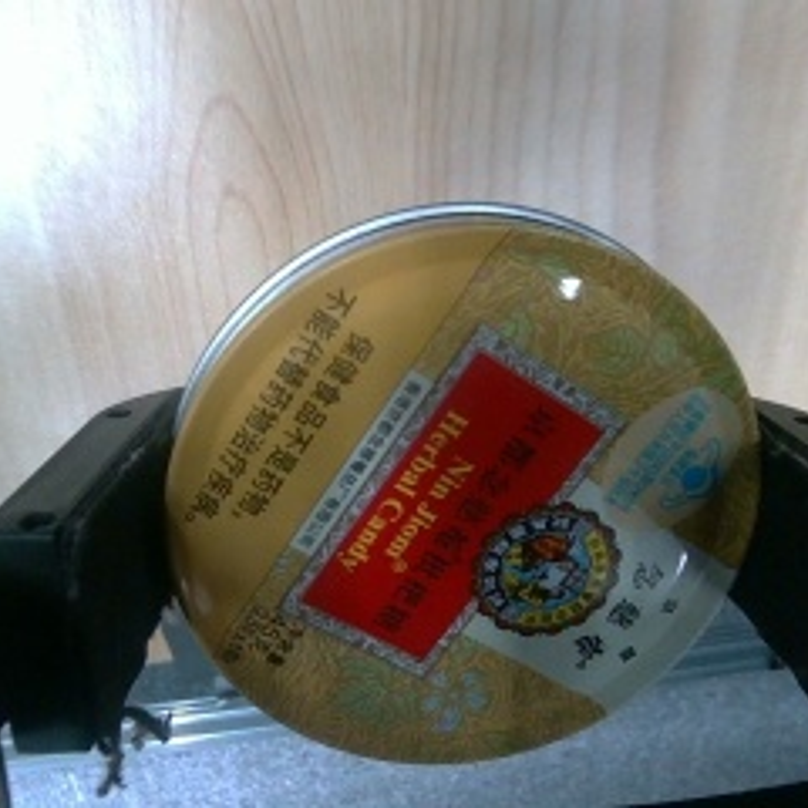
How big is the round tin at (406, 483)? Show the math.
Actual size ~ 6.8 cm
Edges: (170, 483), (755, 483)
Size in pixels = 755 - 170 = 585 px
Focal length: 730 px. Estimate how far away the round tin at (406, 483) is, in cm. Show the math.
Depth = focal length * actual size / size in pixels = 730 * 6.8 / 585 = 8.5 cm
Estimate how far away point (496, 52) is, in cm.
18.1
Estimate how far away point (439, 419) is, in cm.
7.8
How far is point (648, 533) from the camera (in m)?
0.084
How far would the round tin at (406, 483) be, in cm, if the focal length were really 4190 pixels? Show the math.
Depth = focal length * actual size / size in pixels = 4190 * 6.8 / 585 = 48.7 cm
